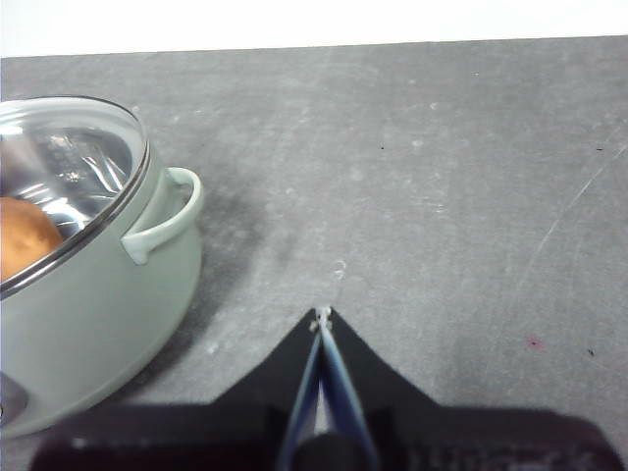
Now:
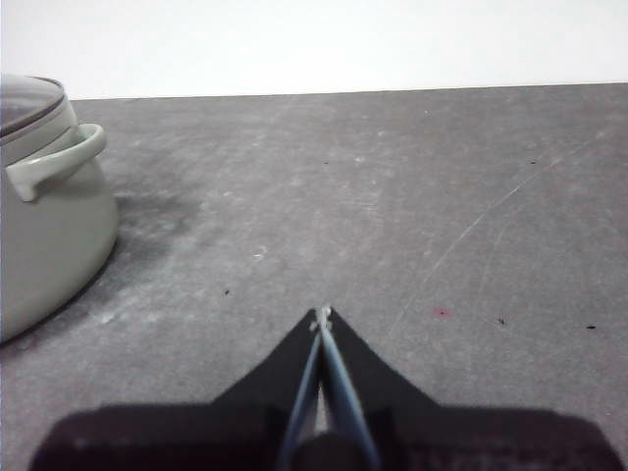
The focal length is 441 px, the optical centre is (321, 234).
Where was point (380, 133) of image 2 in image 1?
[432, 106]
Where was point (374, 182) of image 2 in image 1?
[438, 174]
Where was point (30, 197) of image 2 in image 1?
[145, 261]
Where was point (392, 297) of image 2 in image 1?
[482, 324]
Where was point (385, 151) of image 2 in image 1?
[442, 132]
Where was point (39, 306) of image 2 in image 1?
[155, 348]
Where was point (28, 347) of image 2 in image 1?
[146, 382]
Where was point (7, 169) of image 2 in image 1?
[122, 240]
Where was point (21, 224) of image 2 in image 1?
[138, 285]
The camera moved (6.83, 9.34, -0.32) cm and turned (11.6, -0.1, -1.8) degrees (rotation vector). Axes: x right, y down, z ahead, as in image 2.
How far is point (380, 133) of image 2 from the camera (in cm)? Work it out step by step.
Match in image 1: (432, 106)
Lens distortion: small
Corrected for the turn = (432, 106) rotated by (-11.6, 0.1, 1.8) degrees = (431, 202)
Shift in y = 202 - 133 = 69 px
Pixels from centre = 202 - 234 = -32 px
Depth = (focal length * move down - pixels from centre * move ahead) / shift = (441 * 9.34 - (-32) * (-0.32)) / 69 = (4118.94 - 10.24) / 69 = 4108.7 / 69 = 59.5 cm
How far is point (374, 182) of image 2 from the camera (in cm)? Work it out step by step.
Match in image 1: (438, 174)
Lens distortion: small
Corrected for the turn = (438, 174) rotated by (-11.6, 0.1, 1.8) degrees = (439, 267)
Shift in y = 267 - 182 = 85 px
Pixels from centre = 267 - 234 = 33 px
Depth = (focal length * move down - pixels from centre * move ahead) / shift = (441 * 9.34 - 33 * (-0.32)) / 85 = (4118.94 - (-10.56)) / 85 = 4129.5 / 85 = 48.6 cm
